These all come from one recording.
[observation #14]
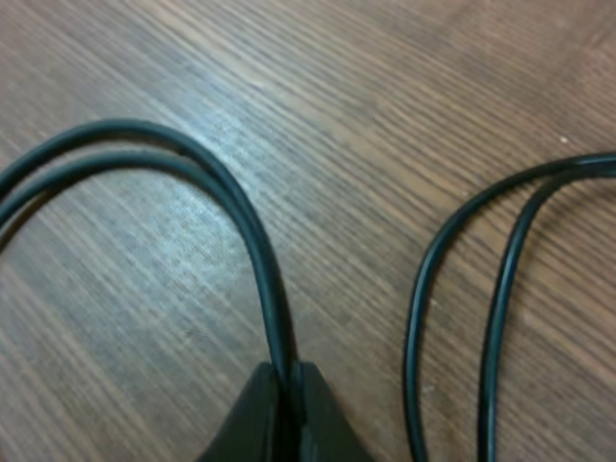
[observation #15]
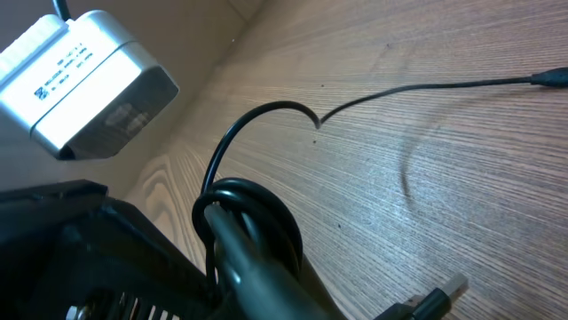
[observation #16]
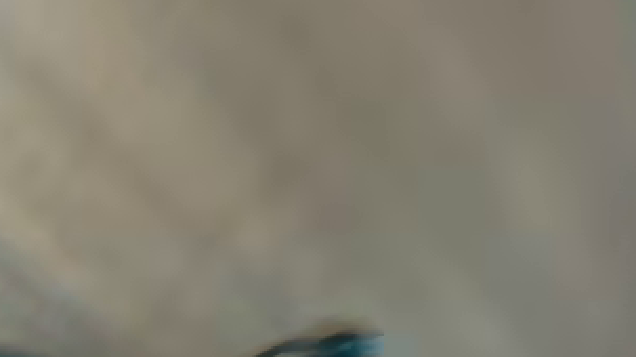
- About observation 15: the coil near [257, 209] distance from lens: 10 centimeters.
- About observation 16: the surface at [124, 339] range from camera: 24 centimeters.
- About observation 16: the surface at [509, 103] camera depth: 41 centimeters.
